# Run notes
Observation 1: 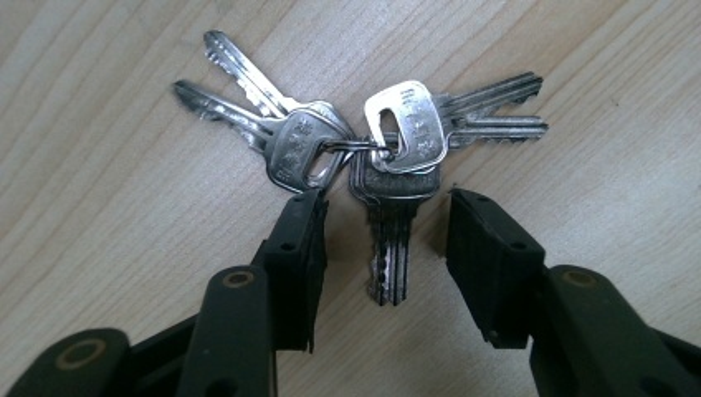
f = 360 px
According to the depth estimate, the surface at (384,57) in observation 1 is 4.0 inches from the camera.
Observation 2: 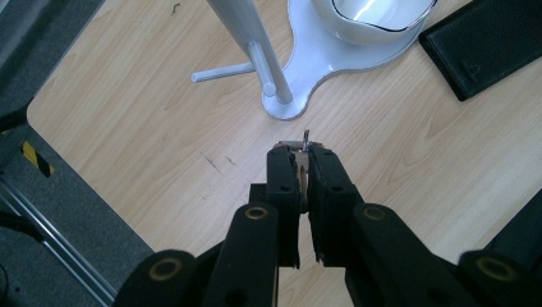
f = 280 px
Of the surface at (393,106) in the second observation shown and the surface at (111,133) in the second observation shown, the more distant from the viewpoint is the surface at (111,133) in the second observation shown.
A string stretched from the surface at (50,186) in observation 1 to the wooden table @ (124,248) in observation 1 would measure 1.1 inches.
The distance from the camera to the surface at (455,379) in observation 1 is 4.5 inches.
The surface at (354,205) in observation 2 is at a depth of 3.1 inches.
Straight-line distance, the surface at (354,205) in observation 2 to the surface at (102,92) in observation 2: 17.0 inches.
